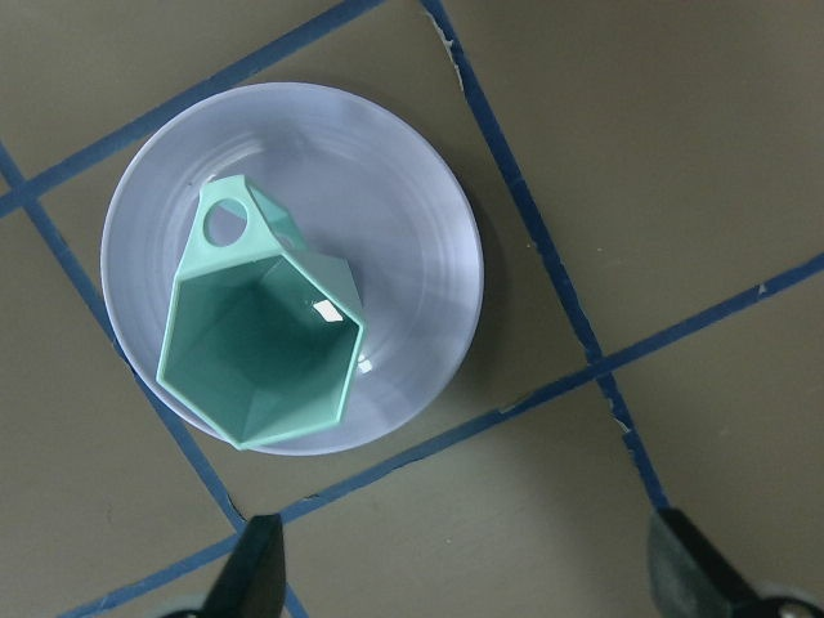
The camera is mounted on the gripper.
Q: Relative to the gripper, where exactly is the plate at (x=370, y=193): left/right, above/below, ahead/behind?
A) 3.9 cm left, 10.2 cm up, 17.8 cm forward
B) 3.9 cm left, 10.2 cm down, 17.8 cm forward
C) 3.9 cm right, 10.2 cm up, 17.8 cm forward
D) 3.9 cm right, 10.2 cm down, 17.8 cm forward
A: A) 3.9 cm left, 10.2 cm up, 17.8 cm forward
